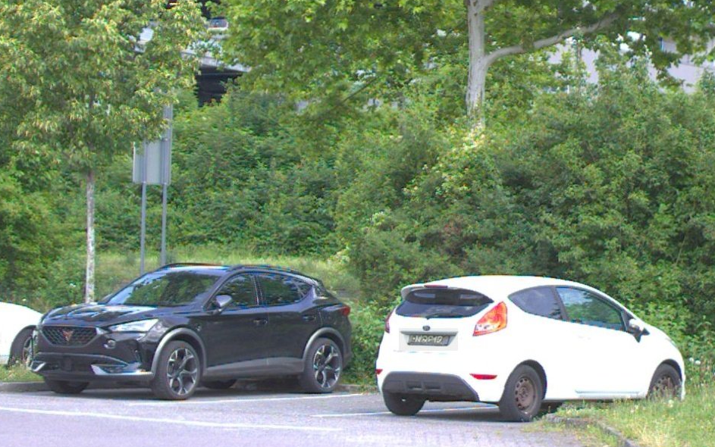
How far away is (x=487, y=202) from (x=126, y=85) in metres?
6.90

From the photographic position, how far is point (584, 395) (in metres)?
26.2

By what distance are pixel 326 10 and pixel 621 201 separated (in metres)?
10.0

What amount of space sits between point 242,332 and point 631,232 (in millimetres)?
7763

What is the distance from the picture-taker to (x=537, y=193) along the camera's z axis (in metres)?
36.8

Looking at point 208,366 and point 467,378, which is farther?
point 208,366

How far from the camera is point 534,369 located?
83.6 feet

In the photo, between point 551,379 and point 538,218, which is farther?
point 538,218

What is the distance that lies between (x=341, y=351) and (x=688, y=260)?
6.55m

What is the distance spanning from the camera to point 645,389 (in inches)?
1060

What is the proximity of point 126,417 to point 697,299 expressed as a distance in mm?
12103

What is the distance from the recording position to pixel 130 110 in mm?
32048

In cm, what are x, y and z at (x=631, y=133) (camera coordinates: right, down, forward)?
(377, -123, 3562)

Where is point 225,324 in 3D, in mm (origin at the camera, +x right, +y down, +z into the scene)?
(-1471, 1124, 29023)

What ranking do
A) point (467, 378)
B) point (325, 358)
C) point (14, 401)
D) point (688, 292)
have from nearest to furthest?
point (467, 378), point (14, 401), point (325, 358), point (688, 292)

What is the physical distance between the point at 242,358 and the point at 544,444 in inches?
314

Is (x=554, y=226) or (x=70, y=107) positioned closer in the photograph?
(x=70, y=107)

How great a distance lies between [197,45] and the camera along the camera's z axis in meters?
32.1

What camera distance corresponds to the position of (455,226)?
1453 inches

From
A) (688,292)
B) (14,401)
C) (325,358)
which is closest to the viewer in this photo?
(14,401)

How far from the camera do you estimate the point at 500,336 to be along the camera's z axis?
83.5 feet

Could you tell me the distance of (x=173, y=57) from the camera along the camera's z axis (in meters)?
32.3

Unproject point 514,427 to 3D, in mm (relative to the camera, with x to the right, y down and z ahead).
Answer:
(1484, 1926, 24562)
